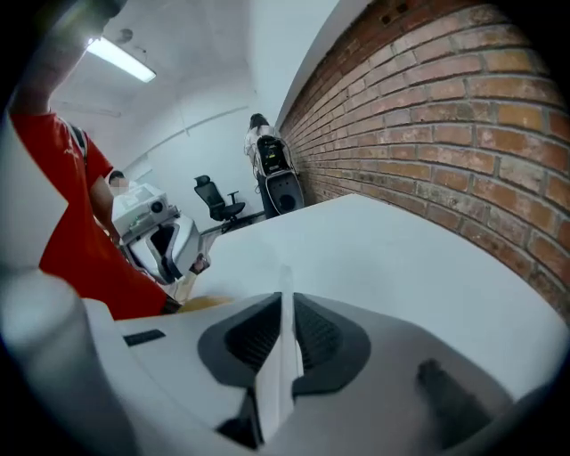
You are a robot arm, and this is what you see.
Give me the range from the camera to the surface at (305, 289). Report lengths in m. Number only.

0.23

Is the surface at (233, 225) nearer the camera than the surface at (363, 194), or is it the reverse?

surface at (363, 194)

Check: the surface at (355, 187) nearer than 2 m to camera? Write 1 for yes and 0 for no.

1

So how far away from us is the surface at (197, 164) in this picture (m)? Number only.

2.34

